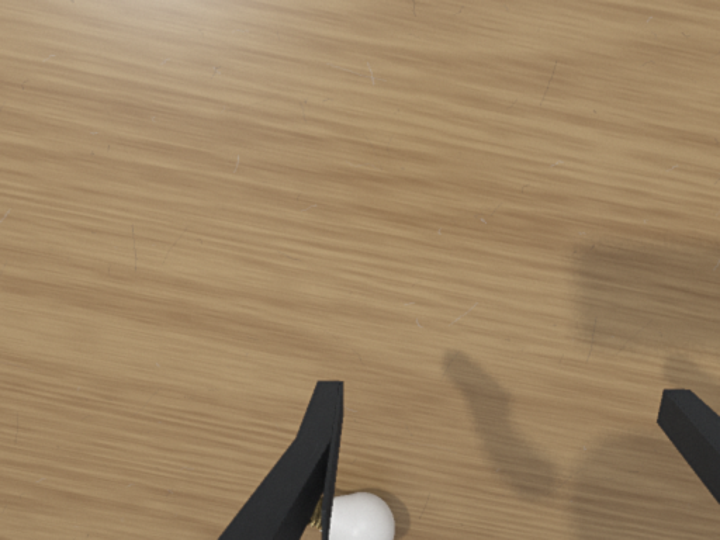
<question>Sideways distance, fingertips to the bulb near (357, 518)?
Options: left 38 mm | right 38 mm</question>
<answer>left 38 mm</answer>
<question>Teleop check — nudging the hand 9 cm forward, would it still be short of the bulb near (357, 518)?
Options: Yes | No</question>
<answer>No</answer>
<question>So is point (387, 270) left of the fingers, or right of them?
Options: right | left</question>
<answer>left</answer>
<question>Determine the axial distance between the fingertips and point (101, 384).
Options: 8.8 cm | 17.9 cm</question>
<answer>8.8 cm</answer>
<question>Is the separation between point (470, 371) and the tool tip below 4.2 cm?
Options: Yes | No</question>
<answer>No</answer>
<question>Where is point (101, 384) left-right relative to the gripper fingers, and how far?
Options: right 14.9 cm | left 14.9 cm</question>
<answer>left 14.9 cm</answer>
